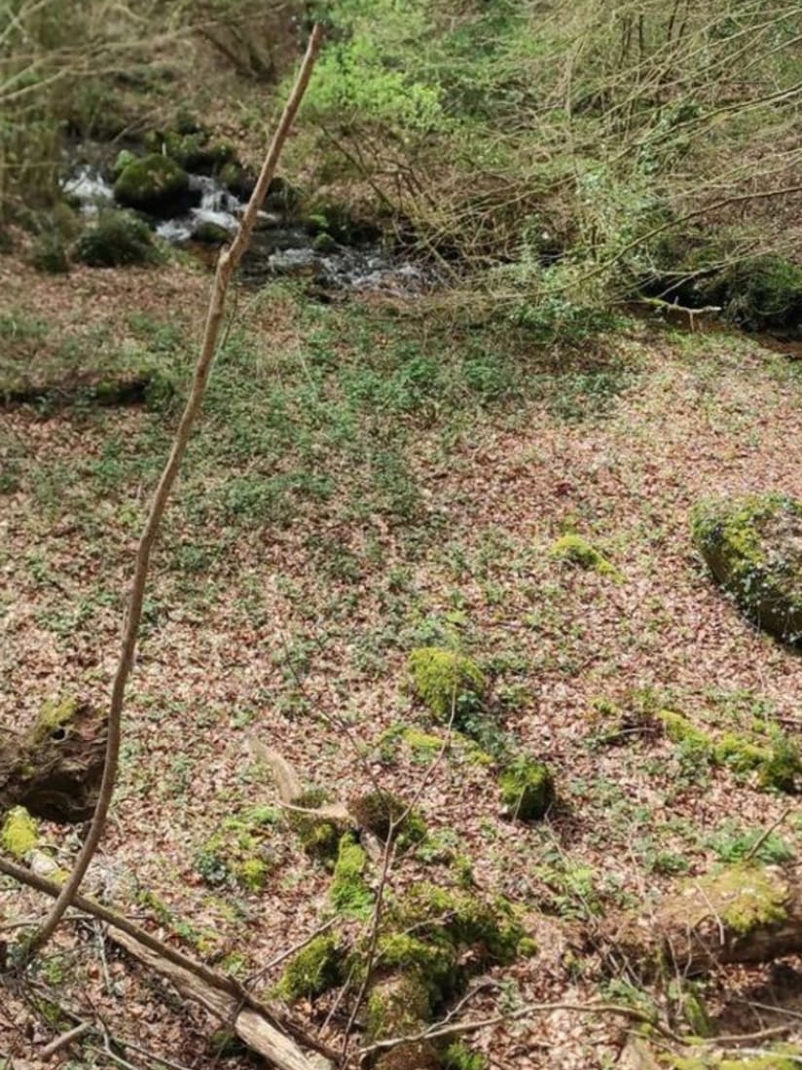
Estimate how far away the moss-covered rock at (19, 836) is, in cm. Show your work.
Edges: (18, 806), (19, 860)
Physical size ≈ 28.2 cm
Size in pixels = √((19 - 18)² + (860 - 806)²) = 54 px
Focal length ≈ 1050 px
Distance = focal length × physical size / size in pixels = 1050 × 28.2 / 54 = 548.3 cm
